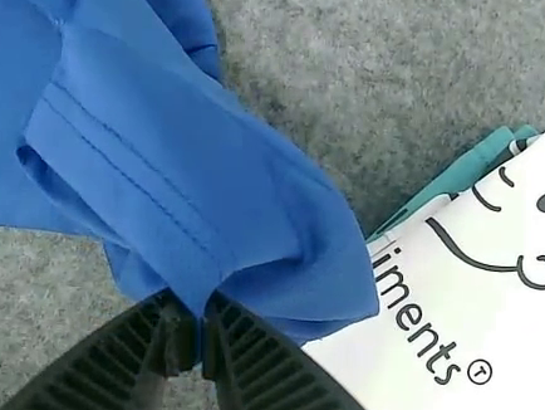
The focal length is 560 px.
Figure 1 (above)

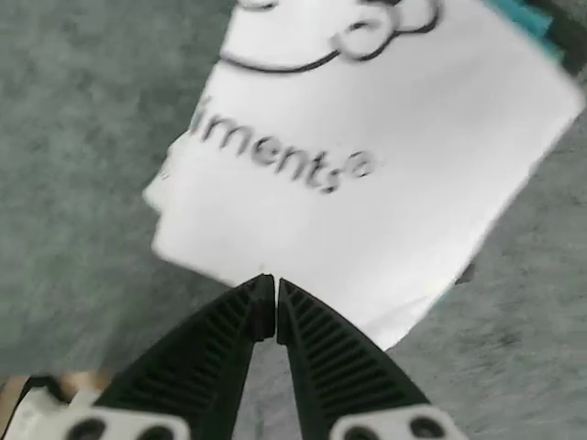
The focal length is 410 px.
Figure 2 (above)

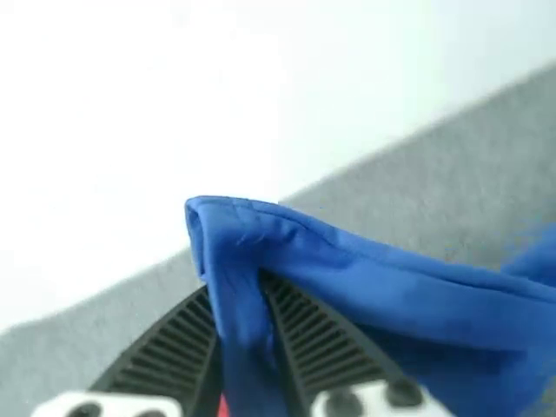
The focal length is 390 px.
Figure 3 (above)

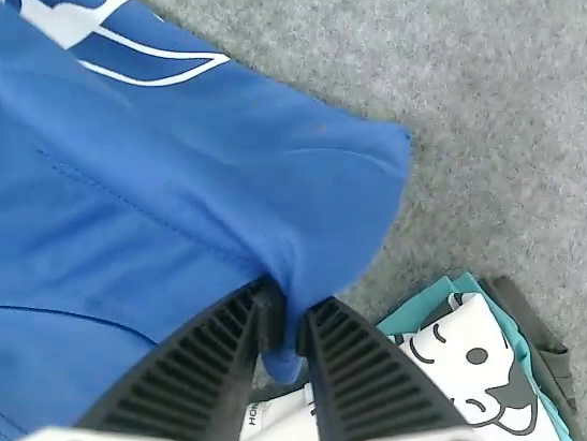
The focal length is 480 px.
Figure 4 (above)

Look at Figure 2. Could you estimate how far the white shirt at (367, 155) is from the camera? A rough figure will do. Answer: Around 19 cm
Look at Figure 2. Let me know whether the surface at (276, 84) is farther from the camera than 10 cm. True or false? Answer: True
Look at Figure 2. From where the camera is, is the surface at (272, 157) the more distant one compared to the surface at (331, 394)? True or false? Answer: True
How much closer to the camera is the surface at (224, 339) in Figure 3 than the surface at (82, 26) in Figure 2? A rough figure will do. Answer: 10 cm
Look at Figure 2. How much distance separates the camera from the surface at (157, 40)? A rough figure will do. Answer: Around 21 cm
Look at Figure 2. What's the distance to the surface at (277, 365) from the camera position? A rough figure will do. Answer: Around 27 cm
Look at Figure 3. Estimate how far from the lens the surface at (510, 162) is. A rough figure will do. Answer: Around 50 cm
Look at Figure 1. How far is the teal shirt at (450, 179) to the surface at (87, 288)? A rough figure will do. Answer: Around 18 cm
